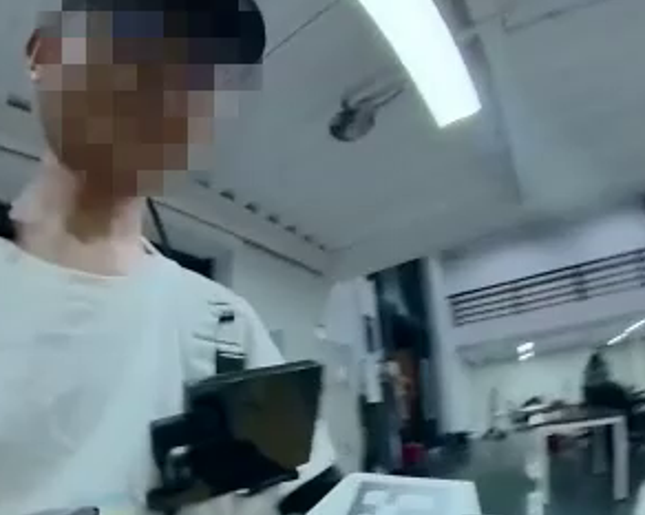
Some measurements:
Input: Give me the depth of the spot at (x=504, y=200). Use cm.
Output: 268.6
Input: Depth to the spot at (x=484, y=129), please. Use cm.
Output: 199.8
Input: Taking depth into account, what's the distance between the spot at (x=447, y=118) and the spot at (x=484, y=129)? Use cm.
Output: 70.6
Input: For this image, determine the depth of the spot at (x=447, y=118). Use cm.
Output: 146.8
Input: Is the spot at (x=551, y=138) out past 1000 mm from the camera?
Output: Yes
